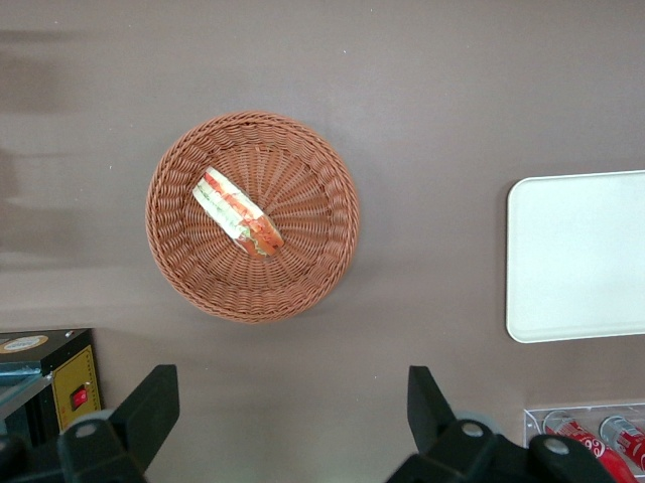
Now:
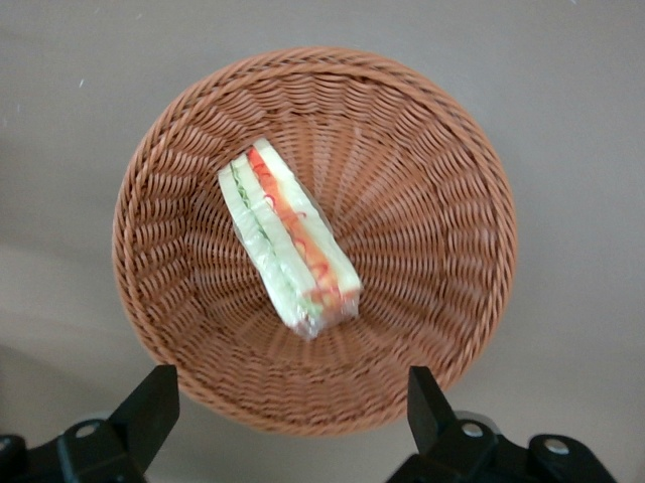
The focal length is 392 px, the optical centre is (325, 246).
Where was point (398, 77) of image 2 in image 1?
[263, 117]
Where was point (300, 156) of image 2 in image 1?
[232, 170]
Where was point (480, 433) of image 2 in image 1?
on the gripper
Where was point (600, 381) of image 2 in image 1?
[446, 248]
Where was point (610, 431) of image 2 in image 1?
[465, 277]
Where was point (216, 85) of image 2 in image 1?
[178, 147]
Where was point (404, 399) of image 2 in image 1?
[325, 282]
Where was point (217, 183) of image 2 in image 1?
[193, 197]
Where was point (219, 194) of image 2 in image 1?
[195, 203]
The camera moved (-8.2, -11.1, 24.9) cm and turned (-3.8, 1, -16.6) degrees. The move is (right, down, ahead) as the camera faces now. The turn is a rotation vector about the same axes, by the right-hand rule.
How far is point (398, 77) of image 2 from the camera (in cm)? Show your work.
Same point in image 1: (263, 117)
Lens distortion: small
With the camera's turn undone = (263, 117) rotated by (3.8, -1, 16.6) degrees = (299, 74)
Disparity in x = 299 - 398 = -99 px
Pixels from centre = 299 - 325 = -26 px
Depth = (focal length * move right - pixels from centre * move ahead) / disparity = (392 * (-8.2) - (-26) * 24.9) / (-99) = (-3214.4 - (-647.4)) / (-99) = -2567 / (-99) = 25.9 cm
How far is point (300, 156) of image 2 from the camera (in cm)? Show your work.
Same point in image 1: (232, 170)
Lens distortion: small
With the camera's turn undone = (232, 170) rotated by (3.8, -1, 16.6) degrees = (253, 118)
Disparity in x = 253 - 300 = -47 px
Pixels from centre = 253 - 325 = -72 px
Depth = (focal length * move right - pixels from centre * move ahead) / disparity = (392 * (-8.2) - (-72) * 24.9) / (-47) = (-3214.4 - (-1792.8)) / (-47) = -1421.6 / (-47) = 30.2 cm
